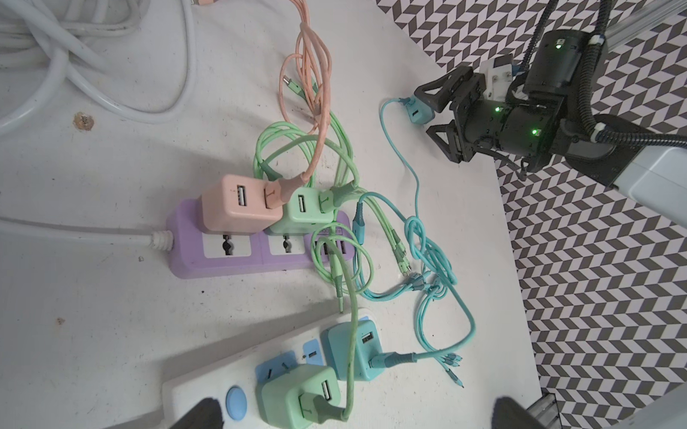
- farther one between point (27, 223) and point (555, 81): point (555, 81)
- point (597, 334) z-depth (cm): 61
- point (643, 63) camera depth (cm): 64
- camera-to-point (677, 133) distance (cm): 58
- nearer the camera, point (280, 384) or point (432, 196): point (280, 384)
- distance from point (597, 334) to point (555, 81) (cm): 58
